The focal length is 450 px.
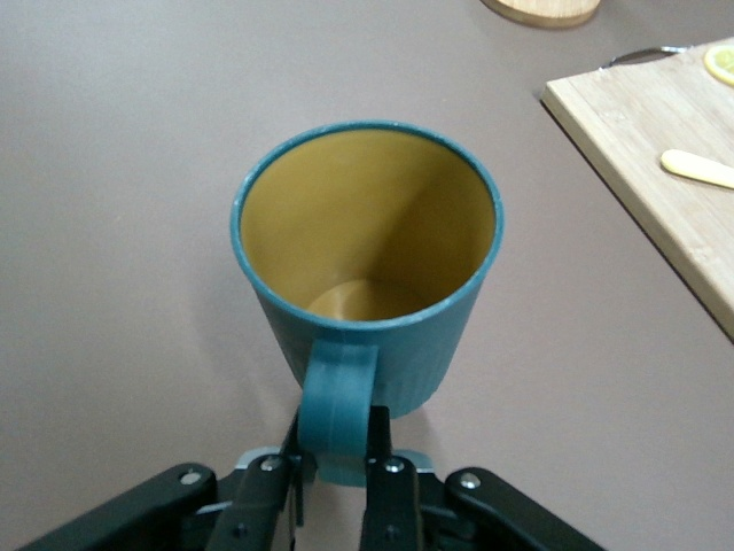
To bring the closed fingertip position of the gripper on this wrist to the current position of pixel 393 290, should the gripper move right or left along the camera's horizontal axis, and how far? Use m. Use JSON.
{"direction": "right", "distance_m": 0.021}

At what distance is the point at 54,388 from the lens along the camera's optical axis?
0.245 metres

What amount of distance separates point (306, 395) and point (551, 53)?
0.441 meters

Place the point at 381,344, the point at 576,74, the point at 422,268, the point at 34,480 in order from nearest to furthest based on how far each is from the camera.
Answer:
the point at 381,344 < the point at 422,268 < the point at 34,480 < the point at 576,74

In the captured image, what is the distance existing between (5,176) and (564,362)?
39.9 cm

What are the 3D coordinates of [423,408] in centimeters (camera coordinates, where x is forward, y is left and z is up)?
(25.5, -3.0, -7.3)

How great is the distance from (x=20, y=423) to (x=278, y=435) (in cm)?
13.7

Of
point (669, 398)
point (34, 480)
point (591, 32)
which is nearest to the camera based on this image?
point (34, 480)

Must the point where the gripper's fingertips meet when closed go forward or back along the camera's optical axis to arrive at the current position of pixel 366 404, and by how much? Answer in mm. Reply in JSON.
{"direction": "back", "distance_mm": 53}

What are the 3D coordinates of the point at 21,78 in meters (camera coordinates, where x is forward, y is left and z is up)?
(0.357, 0.282, 0.163)

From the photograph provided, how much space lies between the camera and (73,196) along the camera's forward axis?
0.306 metres

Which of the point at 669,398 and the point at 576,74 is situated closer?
the point at 669,398

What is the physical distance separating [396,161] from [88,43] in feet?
1.234

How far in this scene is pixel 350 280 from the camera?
20.9 cm

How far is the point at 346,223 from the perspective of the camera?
181 millimetres

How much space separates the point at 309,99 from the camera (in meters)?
0.369

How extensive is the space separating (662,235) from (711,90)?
177 mm

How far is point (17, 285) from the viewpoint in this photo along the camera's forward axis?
27.2cm

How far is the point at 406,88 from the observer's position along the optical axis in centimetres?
38.4

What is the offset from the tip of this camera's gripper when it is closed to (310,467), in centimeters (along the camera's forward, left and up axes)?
(-2.3, 0.9, 0.2)

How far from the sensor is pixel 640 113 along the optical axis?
14.43 inches

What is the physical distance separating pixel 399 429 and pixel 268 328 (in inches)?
3.84

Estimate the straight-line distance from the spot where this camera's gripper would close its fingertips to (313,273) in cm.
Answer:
7.3

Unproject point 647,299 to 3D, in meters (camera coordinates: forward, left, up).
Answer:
(0.300, -0.188, -0.013)

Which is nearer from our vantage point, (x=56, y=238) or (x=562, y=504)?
(x=562, y=504)

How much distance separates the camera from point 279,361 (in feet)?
0.858

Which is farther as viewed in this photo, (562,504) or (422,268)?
(562,504)
